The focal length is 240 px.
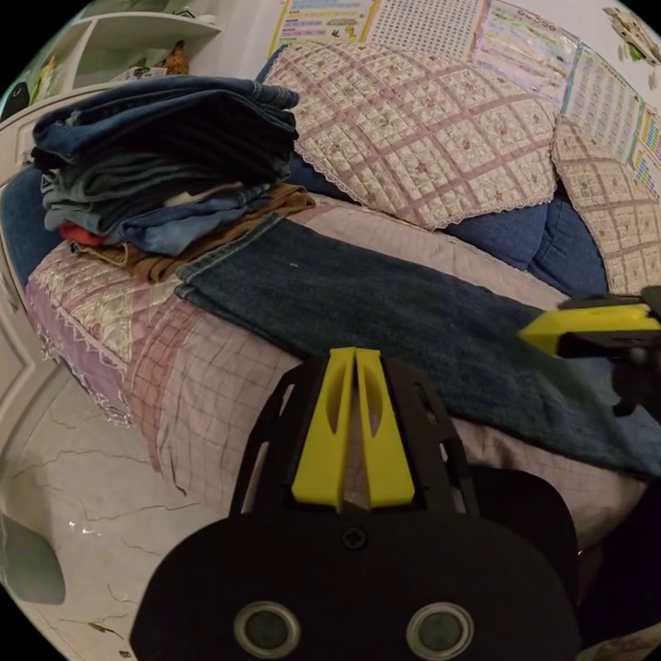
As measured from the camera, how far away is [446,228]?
105.6cm

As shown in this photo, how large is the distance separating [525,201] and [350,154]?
2.886ft

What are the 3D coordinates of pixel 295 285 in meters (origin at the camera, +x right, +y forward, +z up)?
(-0.071, 0.486, 0.090)

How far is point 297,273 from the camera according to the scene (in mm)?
520

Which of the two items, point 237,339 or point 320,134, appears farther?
point 320,134

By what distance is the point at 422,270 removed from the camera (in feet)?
2.07

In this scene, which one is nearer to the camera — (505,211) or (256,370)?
(256,370)

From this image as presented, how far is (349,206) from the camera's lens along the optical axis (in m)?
1.07

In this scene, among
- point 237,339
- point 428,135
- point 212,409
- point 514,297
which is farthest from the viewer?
point 428,135

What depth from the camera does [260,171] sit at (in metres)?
0.58

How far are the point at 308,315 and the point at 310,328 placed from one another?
30mm

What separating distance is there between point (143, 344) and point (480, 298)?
0.78 metres

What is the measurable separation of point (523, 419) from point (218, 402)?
0.49 m

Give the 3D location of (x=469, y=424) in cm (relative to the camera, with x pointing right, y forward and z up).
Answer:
(21.1, 31.5, -14.2)

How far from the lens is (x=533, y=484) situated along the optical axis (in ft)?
0.71

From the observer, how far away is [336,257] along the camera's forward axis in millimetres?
605

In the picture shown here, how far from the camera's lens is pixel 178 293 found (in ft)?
1.37

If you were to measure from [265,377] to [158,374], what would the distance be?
19.2cm

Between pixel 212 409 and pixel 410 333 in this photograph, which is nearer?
pixel 212 409

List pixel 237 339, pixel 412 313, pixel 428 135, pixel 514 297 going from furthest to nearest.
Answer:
pixel 428 135, pixel 514 297, pixel 412 313, pixel 237 339

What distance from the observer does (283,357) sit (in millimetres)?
389

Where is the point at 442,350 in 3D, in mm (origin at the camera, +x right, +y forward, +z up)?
(204, 411, -35)

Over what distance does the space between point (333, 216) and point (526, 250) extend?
1.02m
